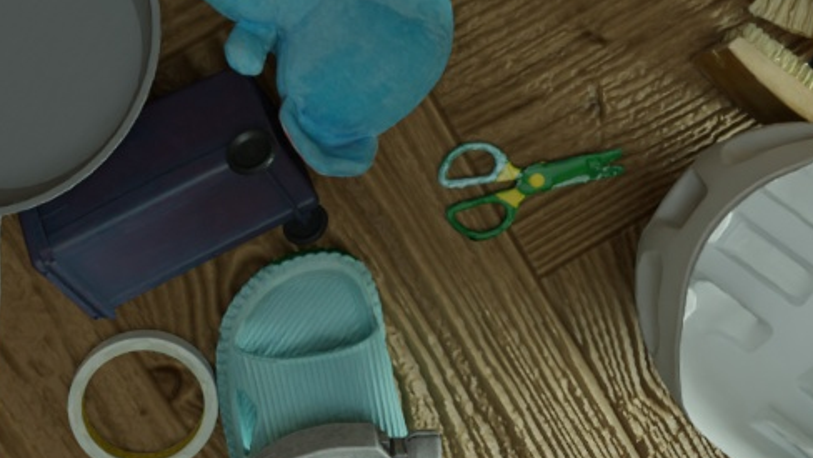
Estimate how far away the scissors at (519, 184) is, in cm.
101.0
